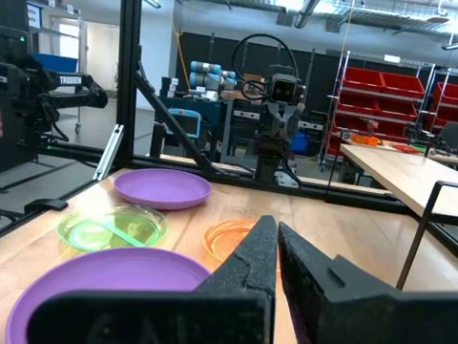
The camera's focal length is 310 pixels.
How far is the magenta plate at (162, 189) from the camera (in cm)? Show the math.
True size ≈ 18.6 cm
Edges: (115, 186), (210, 192)
Apparent size = sqrt((210 - 115)^2 + (192 - 186)^2) = 95 px
Distance = focal length * true size / apparent size = 310 * 18.6 / 95 = 60.7 cm
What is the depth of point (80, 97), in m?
0.896
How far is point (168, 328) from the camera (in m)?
0.037
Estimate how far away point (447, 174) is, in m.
0.524
